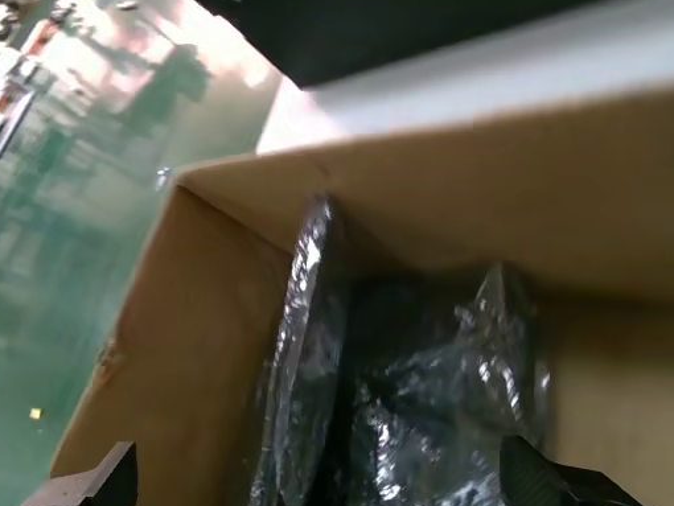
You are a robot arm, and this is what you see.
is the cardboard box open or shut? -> Open at the top
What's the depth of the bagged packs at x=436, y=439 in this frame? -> Roughly 27.3 cm from the viewpoint.
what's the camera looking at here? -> A blurry view down into a brown cardboard box holding shiny dark plastic-wrapped items, with a glossy green floor off to the left.
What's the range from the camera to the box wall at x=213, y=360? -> It's about 31.9 cm away.
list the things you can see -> A cardboard box, dark plastic-wrapped items, a green floor, a white surface with something black above it, and gripper tips at the bottom edge.
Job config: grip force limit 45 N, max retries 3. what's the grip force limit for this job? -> 45 N
